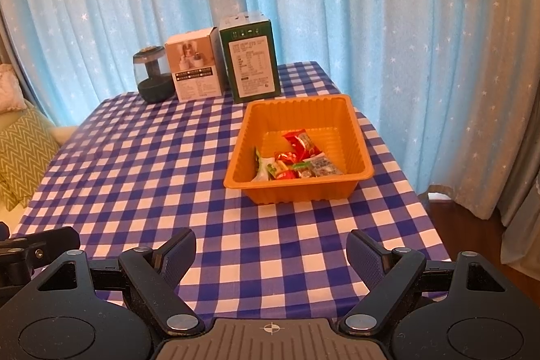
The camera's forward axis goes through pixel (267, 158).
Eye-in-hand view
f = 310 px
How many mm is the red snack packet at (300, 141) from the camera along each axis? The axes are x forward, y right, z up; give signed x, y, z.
(553, 54, 36)

